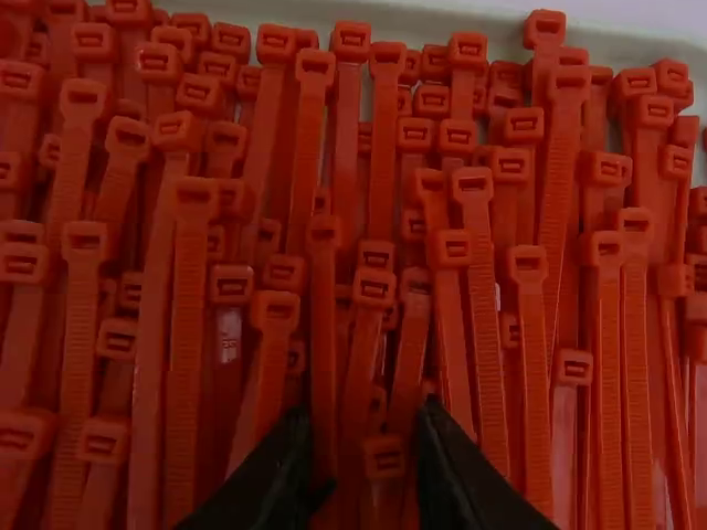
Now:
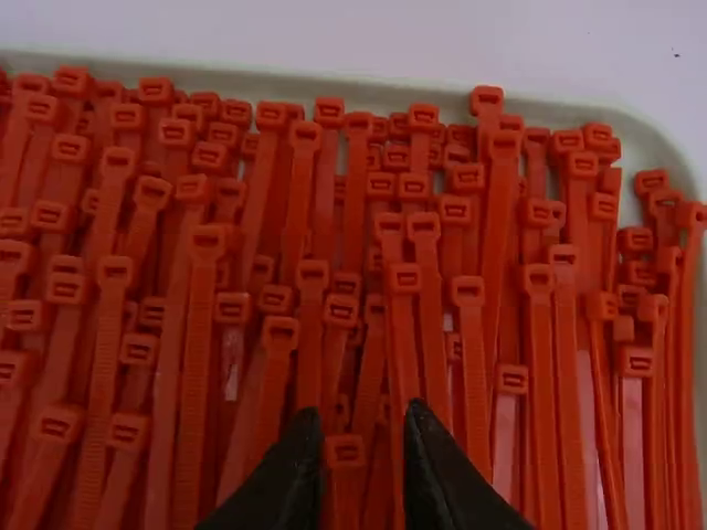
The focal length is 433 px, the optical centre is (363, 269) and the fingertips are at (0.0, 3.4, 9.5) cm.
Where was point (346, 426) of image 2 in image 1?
[382, 426]
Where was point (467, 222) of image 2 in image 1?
[524, 180]
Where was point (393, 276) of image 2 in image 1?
[439, 246]
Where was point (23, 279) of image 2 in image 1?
out of view
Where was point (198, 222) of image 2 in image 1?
[182, 174]
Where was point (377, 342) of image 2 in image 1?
[416, 325]
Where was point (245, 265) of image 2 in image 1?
[248, 231]
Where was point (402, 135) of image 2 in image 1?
[437, 73]
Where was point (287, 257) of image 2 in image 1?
[296, 220]
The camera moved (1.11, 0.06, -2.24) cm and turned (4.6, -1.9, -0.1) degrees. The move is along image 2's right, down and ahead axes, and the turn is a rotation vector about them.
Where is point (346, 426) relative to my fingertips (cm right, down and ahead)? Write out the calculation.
Match in image 1: (382, 426)
Lens distortion: small
With the camera's turn undone = (382, 426) rotated by (-4.6, 1.9, 0.1) degrees = (397, 467)
Disparity in x = 397 − 346 = 51 px
Pixels from centre = 397 − 363 = 34 px
Depth = (focal length × move right − pixels from centre × move ahead) / disparity = (433 × 1.11 − 34 × (-2.24)) / 51 = (480.63 − (-76.16)) / 51 = 556.79 / 51 = 10.9 cm
Right of the camera = (x − centre x) × depth / focal length = (346 − 363) × 10.9 / 433 = -0.4 cm
Down from the camera = (y − centre y) × depth / focal length = (426 − 269) × 10.9 / 433 = 4.0 cm
From the fingertips = (right, down, depth) − fingertips = (-0.4, 4.0, 10.9) − (0.0, 3.4, 9.5) = (-0.4, 0.6, 1.4) cm
Is that point where the fingertips would close? maybe
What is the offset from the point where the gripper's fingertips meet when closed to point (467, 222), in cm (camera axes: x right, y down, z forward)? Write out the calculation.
Match in image 1: (524, 180)
Lens distortion: small
With the camera's turn undone = (524, 180) rotated by (-4.6, 1.9, 0.1) degrees = (538, 215)
Disparity in x = 538 − 467 = 71 px
Pixels from centre = 538 − 363 = 175 px
Depth = (focal length × move right − pixels from centre × move ahead) / disparity = (433 × 1.11 − 175 × (-2.24)) / 71 = (480.63 − (-392)) / 71 = 872.63 / 71 = 12.3 cm
Right of the camera = (x − centre x) × depth / focal length = (467 − 363) × 12.3 / 433 = 3.0 cm
Down from the camera = (y − centre y) × depth / focal length = (222 − 269) × 12.3 / 433 = -1.3 cm
From the fingertips = (right, down, depth) − fingertips = (3.0, -1.3, 12.3) − (0.0, 3.4, 9.5) = (3.0, -4.7, 2.8) cm
Is that point where the fingertips would close? no
